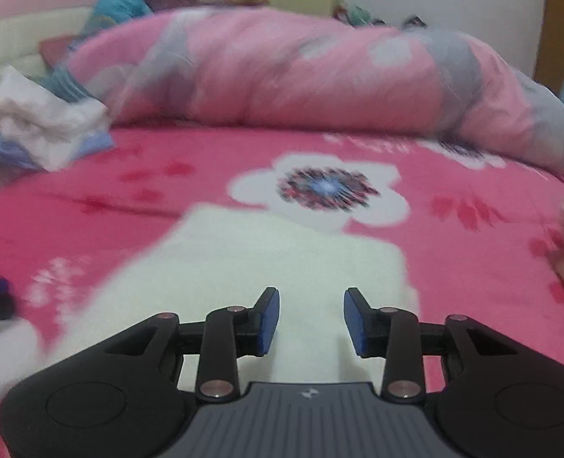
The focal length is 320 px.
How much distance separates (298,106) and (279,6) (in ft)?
5.503

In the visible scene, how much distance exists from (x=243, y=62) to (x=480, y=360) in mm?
609

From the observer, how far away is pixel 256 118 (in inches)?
24.14

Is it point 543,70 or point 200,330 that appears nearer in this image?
point 200,330

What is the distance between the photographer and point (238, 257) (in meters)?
0.239

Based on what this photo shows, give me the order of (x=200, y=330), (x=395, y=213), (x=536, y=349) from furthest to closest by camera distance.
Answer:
(x=395, y=213) → (x=536, y=349) → (x=200, y=330)

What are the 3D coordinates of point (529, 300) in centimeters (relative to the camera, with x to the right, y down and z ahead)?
(27.1, 8.2, 26.8)

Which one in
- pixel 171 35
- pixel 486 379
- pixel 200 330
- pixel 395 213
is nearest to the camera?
pixel 486 379

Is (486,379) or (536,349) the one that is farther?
(536,349)

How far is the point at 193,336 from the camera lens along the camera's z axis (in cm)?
8.9

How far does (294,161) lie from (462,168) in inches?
13.02

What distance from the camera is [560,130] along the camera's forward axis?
0.548 meters

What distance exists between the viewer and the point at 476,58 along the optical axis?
545mm

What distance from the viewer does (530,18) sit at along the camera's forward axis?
145.6 centimetres

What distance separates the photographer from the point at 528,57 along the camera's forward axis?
1.631m

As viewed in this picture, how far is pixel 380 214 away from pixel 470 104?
44.0cm

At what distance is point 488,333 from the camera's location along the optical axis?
0.073 metres

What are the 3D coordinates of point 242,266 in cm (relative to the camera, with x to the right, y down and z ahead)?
(-2.9, 2.7, 22.8)

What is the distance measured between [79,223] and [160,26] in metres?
0.478

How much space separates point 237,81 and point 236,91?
20 millimetres

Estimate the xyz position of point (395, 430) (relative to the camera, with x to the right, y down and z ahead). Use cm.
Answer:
(1.8, 3.4, 4.3)

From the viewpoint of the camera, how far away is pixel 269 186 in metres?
0.442

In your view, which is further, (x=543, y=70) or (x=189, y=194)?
(x=543, y=70)
